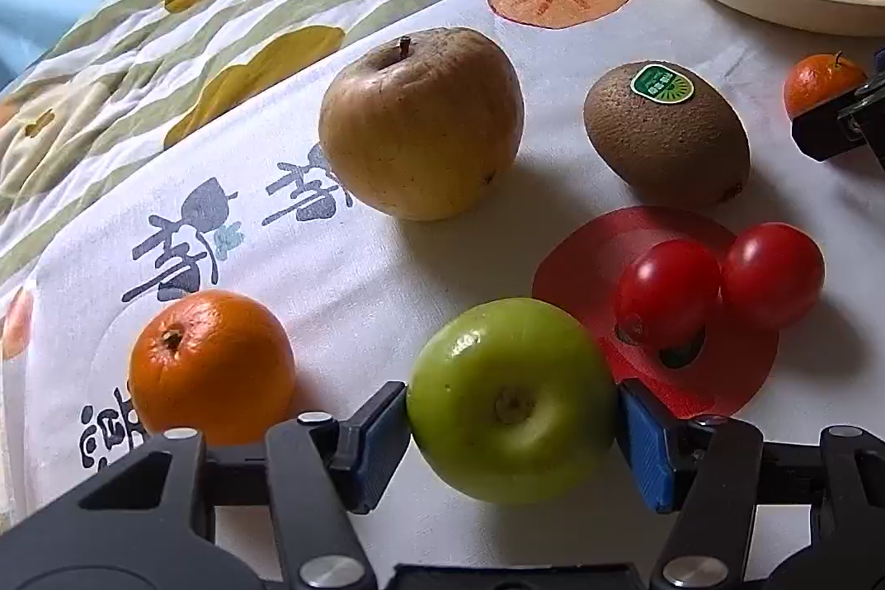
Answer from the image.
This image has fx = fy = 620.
(1) Rotate this picture by 180°. Which side is the big yellowish apple at <422, 121> on relative to the kiwi, right or left?
[1] right [2] left
Solution: [1]
(2) In a frame centered on the orange at <212, 366> with image x pointing right, is the x coordinate of the big yellowish apple at <422, 121> negative or positive?
[1] negative [2] positive
Solution: [2]
(3) When swapping the orange at <212, 366> and the green apple at <513, 399>, which object travels toward the left of the frame: the orange at <212, 366> or the green apple at <513, 399>?
[1] the orange [2] the green apple
Solution: [2]
(4) If I flick the kiwi sideways toward whichever left-or-right border of the image is closest, does it go right or left?
[1] left [2] right
Solution: [2]
(5) Suppose the lens is sharp at the distance of the green apple at <513, 399>. Is the kiwi blurry from being behind the focus or in front of the focus?
[1] behind the focus [2] in front of the focus
Solution: [1]
(6) If objects were handed over in order from the top of the image to the bottom, which of the green apple at <513, 399> or the big yellowish apple at <422, 121> would be handed over first?
[1] the big yellowish apple [2] the green apple
Solution: [1]
